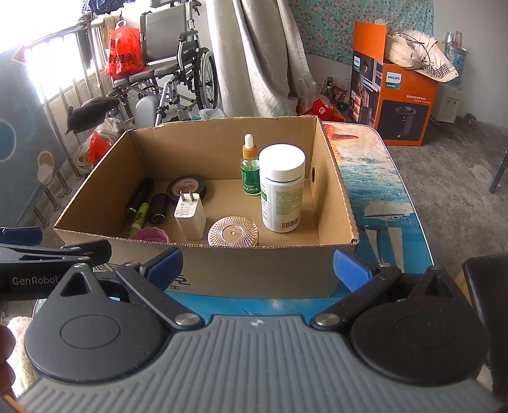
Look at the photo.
[request] If this photo were flipped horizontally, left to right, would the white jar be on the left or right side of the white plug?
[reply] left
[request] If this photo were mirrored by mistake, on which side of the white jar would the tape roll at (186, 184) appear, right or left?
[reply] right
